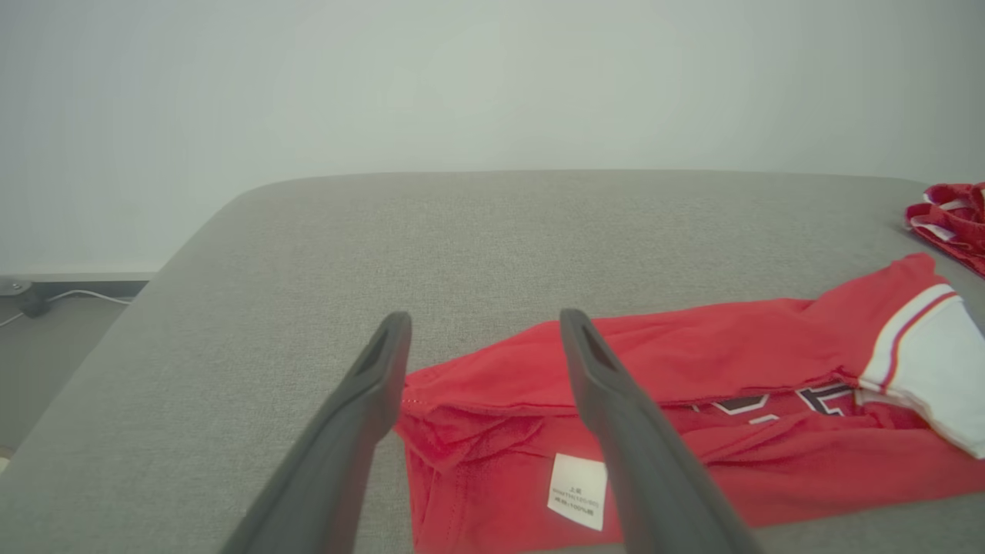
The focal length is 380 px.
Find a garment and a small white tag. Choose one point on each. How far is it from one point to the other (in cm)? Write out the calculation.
Garment: at (880, 343), depth ~ 22.9 cm
Small white tag: at (575, 498), depth ~ 17.4 cm
Difference across the image ~ 21.8 cm
Depth difference = 22.9 - 17.4 = 5.5 cm
Straight-line distance = sqrt(difference across the image**2 + depth difference**2) = sqrt(21.8**2 + 5.5**2) = 22.5 cm
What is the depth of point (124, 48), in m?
0.537
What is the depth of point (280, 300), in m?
0.284
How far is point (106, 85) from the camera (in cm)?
57.2
